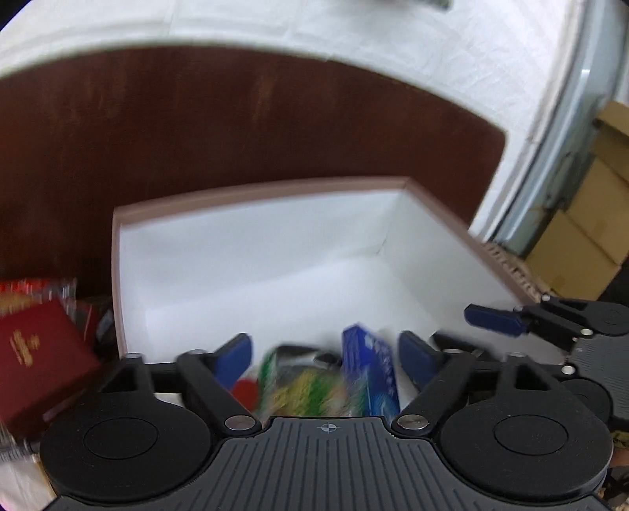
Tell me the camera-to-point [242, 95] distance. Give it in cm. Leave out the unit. 18.9
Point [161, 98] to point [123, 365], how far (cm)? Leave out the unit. 17.9
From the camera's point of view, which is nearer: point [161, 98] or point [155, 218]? point [161, 98]
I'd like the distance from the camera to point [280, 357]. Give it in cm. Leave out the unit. 24.7
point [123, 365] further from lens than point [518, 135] no
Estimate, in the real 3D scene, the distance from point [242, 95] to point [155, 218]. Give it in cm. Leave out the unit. 11.4
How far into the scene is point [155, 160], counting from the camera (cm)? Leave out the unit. 18.6
